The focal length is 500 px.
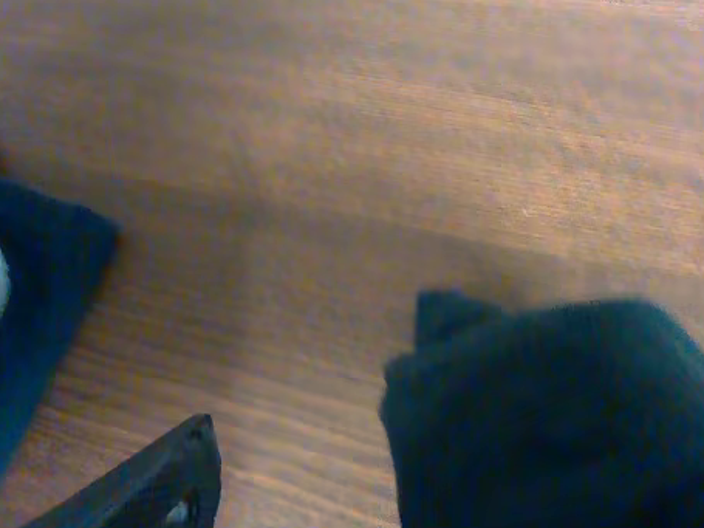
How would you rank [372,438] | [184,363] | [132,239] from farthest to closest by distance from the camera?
[132,239], [184,363], [372,438]

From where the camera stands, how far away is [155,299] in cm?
20.3

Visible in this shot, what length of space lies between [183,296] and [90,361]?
0.041 meters

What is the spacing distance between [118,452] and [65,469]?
0.019 m

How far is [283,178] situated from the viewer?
212 millimetres

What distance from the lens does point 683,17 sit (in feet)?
0.676

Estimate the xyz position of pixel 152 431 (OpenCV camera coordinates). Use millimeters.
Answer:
(-69, 59, 184)

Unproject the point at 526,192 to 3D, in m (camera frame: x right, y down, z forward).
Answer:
(0.069, -0.028, 0.191)

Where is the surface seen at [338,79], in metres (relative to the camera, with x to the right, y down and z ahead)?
(-0.006, -0.082, 0.226)

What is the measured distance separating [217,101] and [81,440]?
5.80 inches

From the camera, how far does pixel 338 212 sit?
0.202 metres

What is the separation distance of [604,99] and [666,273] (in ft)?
0.256

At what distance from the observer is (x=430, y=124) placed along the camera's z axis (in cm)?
20.9

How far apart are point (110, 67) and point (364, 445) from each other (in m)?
0.212

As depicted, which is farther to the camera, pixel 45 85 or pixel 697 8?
pixel 45 85

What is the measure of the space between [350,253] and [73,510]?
13.9 centimetres

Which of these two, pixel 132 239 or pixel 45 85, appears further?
pixel 45 85

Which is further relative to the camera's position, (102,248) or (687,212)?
(102,248)

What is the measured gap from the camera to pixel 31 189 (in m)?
0.216

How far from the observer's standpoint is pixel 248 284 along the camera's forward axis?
7.78 inches

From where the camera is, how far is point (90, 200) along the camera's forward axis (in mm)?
225

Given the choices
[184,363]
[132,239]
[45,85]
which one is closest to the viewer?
[184,363]

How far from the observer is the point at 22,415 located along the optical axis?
185 millimetres
